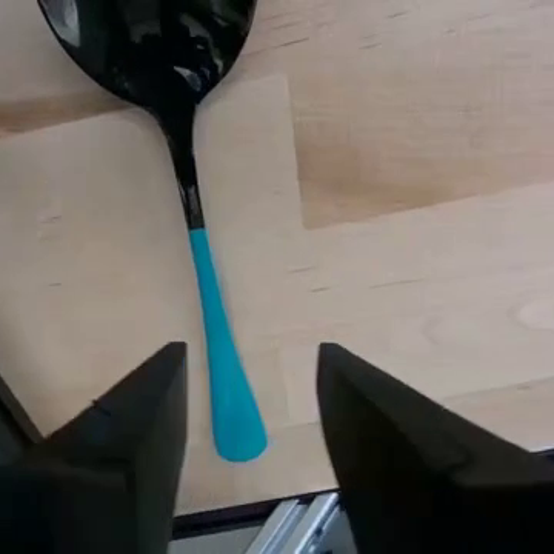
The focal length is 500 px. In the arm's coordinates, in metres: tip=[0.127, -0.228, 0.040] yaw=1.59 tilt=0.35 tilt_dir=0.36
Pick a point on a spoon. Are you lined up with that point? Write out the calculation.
Spoon: pixel (206, 293)
Spot straight below the gripper: (223, 231)
Gap right in the picture ≈ -0.006 m
Gap up in the picture ≈ -0.021 m
Picture right, in the arm's axes = (cos(yaw), sin(yaw)) = (cos(1.59), sin(1.59)) = (-0.019, 1.000)
Picture up, in the arm's axes = (-sin(yaw), cos(yaw)) = (-1.000, -0.019)
Move = gap right · picture right + gap up · picture up = -0.006 · (-0.019, 1.000) + (-0.021) · (-1.000, -0.019) = (0.021, -0.006) m
Target = tip + move = (0.127, -0.228) + (0.021, -0.006) = (0.148, -0.234) m
Length of the move = √(0.021² + (-0.006)²) = 0.022 m
Lined up (within 0.02 m)? 0.022 ≥ 0.02, so no
